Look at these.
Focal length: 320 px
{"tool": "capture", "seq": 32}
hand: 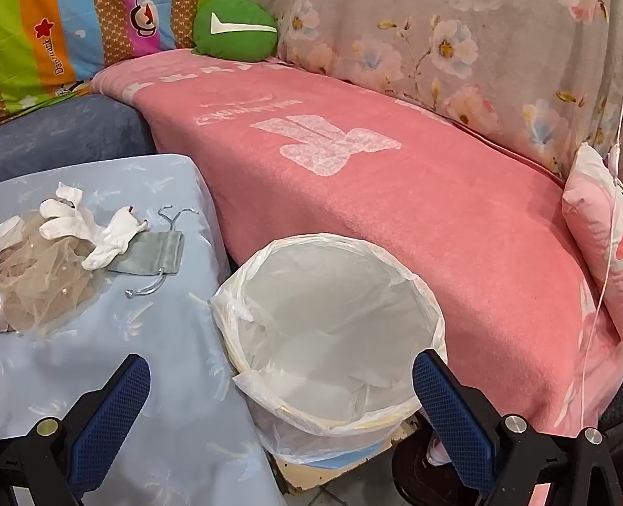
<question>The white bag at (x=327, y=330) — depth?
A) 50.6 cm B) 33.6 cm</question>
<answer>A</answer>
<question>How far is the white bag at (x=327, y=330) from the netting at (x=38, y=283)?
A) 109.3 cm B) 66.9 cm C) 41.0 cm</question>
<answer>C</answer>
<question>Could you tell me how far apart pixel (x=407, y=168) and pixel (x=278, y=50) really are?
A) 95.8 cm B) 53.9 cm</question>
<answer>A</answer>
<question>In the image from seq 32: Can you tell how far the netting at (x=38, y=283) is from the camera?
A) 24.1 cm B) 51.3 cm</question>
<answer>A</answer>
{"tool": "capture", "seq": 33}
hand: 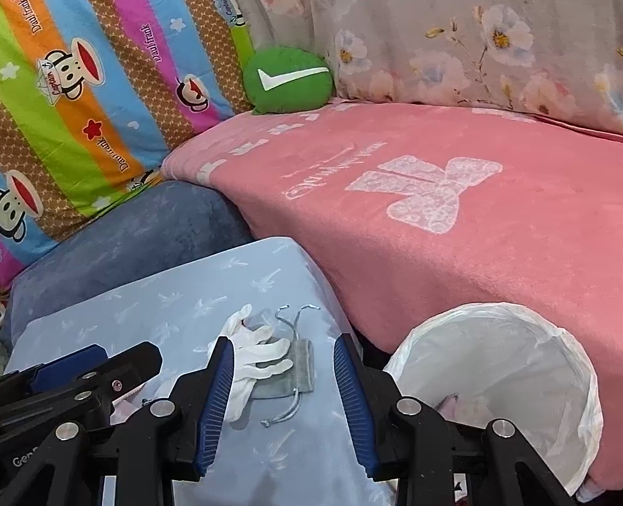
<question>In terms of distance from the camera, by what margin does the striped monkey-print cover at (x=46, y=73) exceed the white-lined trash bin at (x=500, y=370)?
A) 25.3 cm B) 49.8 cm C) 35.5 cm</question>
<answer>A</answer>
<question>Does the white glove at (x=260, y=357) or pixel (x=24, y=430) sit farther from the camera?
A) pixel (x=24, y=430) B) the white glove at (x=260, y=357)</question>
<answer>B</answer>
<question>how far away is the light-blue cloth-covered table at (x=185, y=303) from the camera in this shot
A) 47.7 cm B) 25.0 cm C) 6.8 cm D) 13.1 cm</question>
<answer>A</answer>
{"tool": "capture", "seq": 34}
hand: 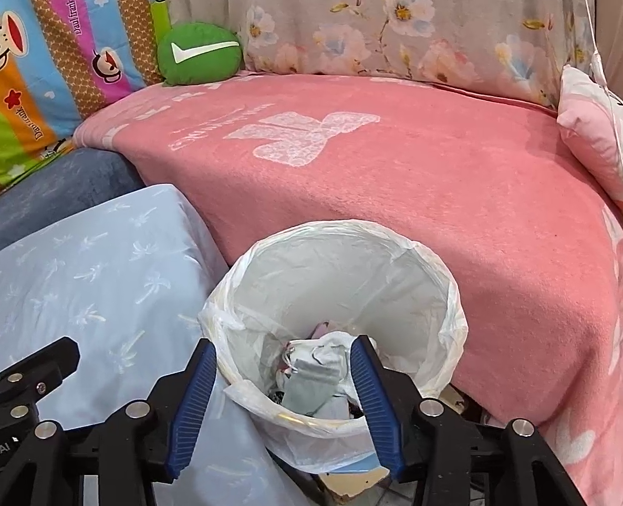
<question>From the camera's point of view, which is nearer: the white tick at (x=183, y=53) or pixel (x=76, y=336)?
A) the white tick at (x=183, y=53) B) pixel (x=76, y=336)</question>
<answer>B</answer>
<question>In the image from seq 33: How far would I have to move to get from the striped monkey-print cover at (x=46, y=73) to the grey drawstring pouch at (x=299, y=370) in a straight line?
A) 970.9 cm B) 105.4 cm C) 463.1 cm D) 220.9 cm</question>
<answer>B</answer>
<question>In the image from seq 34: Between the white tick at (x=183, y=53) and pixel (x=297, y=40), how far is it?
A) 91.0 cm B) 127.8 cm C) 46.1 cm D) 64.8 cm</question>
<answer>C</answer>
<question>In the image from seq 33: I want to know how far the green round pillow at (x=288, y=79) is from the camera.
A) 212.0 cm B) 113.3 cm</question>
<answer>B</answer>
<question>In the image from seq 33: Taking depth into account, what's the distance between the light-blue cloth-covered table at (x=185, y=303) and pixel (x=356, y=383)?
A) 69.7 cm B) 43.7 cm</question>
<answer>B</answer>
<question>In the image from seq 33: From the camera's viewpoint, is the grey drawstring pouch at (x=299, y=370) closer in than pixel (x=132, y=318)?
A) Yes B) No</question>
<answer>A</answer>
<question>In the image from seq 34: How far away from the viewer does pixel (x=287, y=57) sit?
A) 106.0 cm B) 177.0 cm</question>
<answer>A</answer>
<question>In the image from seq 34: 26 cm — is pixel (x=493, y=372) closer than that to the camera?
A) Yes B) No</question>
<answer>B</answer>
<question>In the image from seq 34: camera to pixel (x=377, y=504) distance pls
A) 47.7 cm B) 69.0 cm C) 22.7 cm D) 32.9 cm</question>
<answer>B</answer>
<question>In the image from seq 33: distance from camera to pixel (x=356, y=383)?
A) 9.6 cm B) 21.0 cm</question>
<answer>A</answer>
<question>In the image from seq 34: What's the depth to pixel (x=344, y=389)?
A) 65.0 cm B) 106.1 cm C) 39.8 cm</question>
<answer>C</answer>
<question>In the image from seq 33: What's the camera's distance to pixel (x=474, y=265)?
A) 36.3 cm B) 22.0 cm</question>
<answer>A</answer>
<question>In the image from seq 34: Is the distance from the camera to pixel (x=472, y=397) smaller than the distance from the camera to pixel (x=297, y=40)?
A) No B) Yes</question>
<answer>B</answer>
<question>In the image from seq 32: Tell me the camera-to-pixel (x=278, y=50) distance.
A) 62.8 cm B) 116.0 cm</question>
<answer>B</answer>
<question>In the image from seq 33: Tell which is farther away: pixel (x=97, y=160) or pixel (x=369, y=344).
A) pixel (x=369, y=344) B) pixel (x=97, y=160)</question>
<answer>B</answer>
